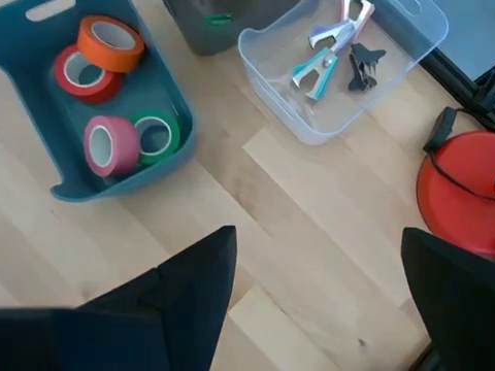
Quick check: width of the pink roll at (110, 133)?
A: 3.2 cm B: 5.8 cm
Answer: B
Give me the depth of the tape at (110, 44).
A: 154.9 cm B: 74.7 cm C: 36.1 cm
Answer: C
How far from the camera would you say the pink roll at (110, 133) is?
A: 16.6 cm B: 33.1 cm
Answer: B
